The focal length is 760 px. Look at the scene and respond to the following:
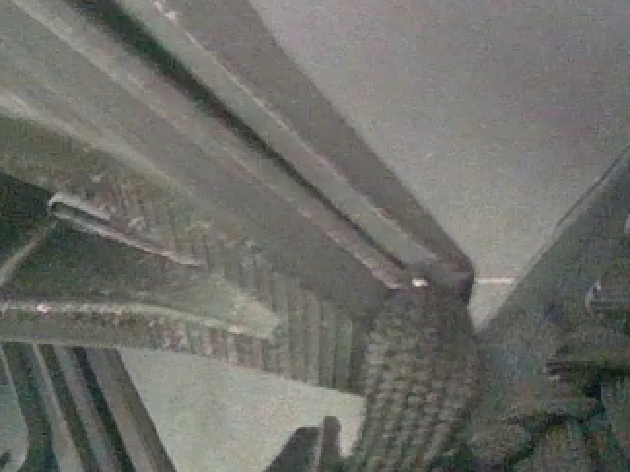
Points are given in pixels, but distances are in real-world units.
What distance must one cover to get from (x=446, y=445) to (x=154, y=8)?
0.05 m

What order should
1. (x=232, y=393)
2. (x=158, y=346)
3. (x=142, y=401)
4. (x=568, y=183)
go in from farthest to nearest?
(x=142, y=401) → (x=232, y=393) → (x=568, y=183) → (x=158, y=346)

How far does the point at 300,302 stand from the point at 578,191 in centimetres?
14.7

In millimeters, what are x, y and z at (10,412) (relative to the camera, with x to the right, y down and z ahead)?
(-125, 73, 323)

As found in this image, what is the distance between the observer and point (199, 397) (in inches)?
10.78

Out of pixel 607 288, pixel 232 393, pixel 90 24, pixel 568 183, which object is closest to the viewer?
pixel 90 24

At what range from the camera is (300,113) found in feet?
0.26

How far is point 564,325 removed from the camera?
156 millimetres

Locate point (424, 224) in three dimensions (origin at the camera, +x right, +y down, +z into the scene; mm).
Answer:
(12, -1, 81)

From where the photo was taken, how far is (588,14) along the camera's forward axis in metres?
0.22

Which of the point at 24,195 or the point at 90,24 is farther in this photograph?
the point at 24,195

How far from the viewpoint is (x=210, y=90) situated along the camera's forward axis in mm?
81

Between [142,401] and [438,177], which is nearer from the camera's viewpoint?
[438,177]

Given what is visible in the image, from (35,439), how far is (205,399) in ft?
0.29

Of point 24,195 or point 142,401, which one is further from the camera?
point 142,401

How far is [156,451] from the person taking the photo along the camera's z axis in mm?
281

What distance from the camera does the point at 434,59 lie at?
0.25m

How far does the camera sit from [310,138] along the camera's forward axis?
0.259ft

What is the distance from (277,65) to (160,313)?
34mm

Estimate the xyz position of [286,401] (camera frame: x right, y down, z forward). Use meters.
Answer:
(-0.009, 0.053, 0.247)

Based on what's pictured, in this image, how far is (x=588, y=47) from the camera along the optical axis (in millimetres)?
215

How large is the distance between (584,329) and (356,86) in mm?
149
